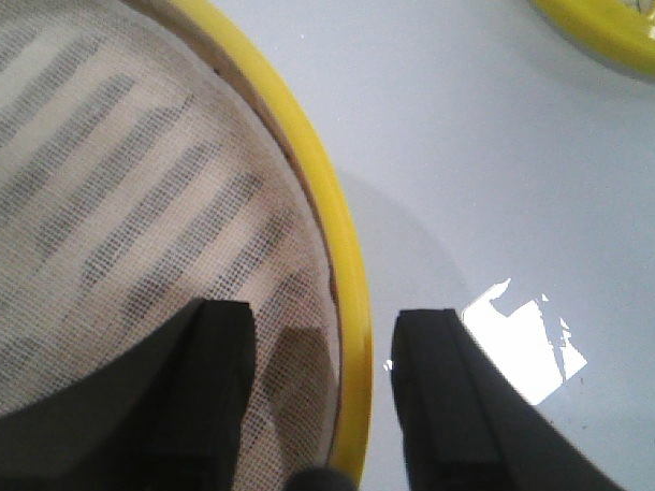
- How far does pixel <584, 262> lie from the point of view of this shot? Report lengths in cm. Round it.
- 25 cm.
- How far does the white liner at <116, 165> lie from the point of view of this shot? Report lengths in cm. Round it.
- 16 cm.
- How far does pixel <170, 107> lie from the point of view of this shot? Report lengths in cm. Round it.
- 16 cm.
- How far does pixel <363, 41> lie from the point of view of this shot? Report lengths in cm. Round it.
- 25 cm.
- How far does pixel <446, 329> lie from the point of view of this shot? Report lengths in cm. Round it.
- 11 cm.
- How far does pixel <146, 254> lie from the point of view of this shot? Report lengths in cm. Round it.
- 16 cm.
